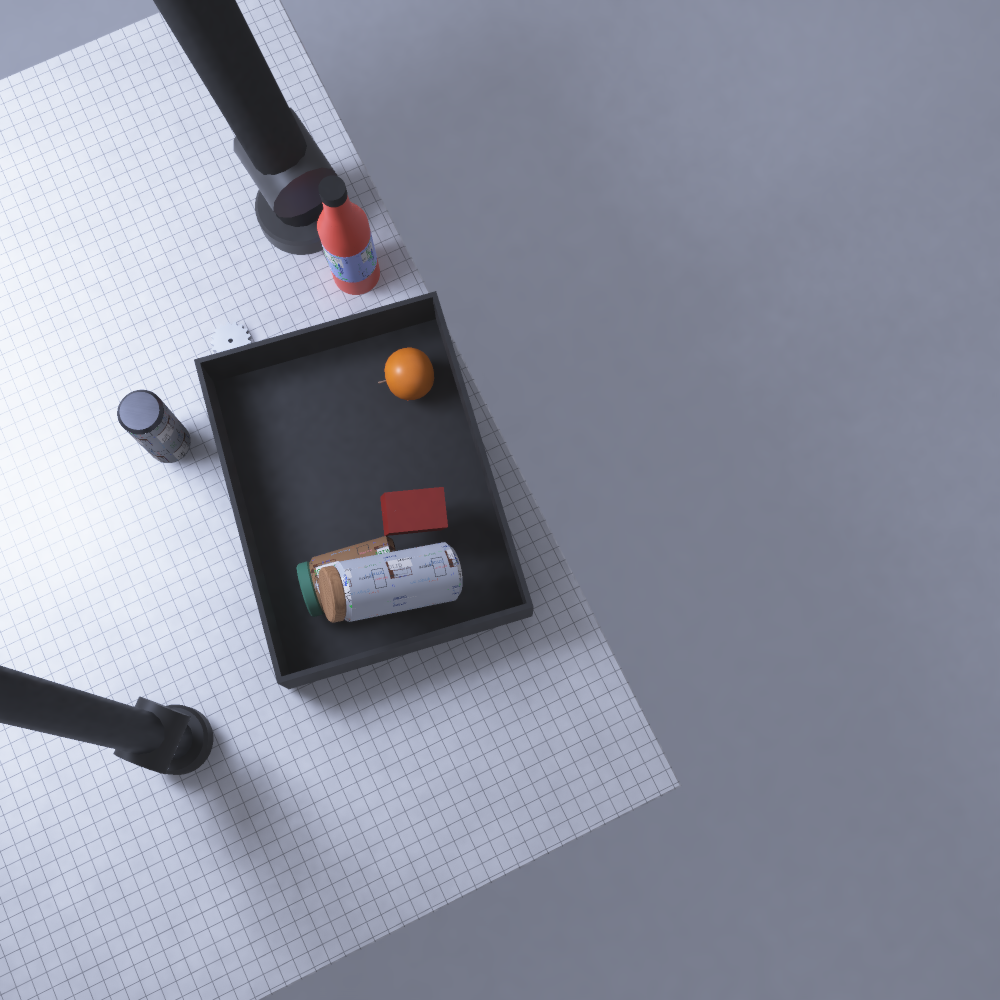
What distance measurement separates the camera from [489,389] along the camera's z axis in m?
2.399

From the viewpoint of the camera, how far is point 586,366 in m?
2.408

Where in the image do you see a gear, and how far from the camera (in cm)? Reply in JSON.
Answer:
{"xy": [228, 336], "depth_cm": 160.0}

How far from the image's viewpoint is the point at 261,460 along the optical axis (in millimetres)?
1568

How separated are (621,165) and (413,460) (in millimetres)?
1166

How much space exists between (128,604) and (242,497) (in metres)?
0.185

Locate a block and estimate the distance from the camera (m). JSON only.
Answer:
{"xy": [414, 511], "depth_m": 1.450}

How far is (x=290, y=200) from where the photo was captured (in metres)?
1.497

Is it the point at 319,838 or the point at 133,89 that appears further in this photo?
the point at 133,89

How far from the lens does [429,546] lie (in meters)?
1.439

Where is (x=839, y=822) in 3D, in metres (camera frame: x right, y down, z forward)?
(0.586, 0.557, 2.213)

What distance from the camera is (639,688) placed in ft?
7.442

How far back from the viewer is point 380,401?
1585 mm

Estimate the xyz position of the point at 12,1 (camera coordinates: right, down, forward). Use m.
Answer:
(-0.988, -1.011, 2.597)

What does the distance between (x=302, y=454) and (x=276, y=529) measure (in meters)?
0.098

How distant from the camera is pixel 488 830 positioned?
4.816 ft

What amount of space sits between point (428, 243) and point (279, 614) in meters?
1.141

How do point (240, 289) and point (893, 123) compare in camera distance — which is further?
point (893, 123)

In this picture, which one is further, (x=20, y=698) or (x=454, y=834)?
(x=454, y=834)
